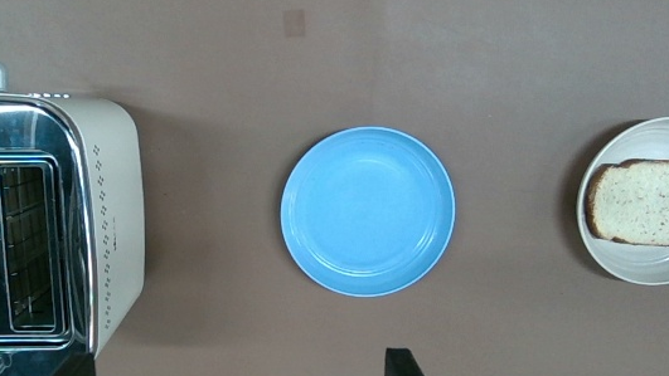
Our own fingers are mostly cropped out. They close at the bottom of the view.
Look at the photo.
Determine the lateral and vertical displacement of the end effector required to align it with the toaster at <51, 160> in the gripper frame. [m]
Left by 0.165 m; up by 0.057 m.
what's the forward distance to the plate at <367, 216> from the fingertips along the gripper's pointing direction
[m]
0.405 m.
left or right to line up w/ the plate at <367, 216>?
Right.
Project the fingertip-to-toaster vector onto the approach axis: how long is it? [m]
0.221 m.
